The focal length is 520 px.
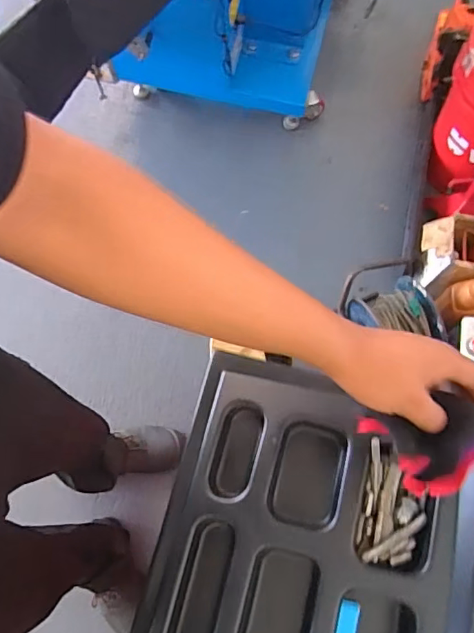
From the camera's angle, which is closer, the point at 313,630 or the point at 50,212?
the point at 50,212

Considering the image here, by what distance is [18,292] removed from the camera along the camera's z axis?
1342mm

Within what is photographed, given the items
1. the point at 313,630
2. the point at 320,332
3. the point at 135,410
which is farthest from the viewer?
the point at 135,410

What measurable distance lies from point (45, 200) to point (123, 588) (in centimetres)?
108.6

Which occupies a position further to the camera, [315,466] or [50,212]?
[315,466]

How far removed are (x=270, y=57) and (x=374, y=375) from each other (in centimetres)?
134.3

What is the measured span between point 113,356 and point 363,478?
0.96m

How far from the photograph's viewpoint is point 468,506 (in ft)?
1.63

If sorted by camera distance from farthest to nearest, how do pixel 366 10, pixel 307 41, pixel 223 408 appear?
pixel 366 10
pixel 307 41
pixel 223 408

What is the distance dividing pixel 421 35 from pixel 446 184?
51.4 centimetres

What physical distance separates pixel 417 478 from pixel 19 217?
352 mm

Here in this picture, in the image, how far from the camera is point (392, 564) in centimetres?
50.6

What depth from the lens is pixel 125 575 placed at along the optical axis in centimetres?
114.2

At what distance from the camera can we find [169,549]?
551mm

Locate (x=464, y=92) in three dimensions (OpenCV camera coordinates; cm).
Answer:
(53.1, -51.6, 121.1)

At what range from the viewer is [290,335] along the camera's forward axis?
1.241ft

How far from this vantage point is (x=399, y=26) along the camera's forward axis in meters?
1.59

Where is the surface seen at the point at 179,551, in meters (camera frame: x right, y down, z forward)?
(-0.061, 0.254, 0.547)

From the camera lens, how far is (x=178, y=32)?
130.4 centimetres

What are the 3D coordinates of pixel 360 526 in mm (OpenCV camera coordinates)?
(129, 219, 522)

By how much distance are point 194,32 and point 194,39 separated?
1.9cm

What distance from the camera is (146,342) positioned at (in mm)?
1404
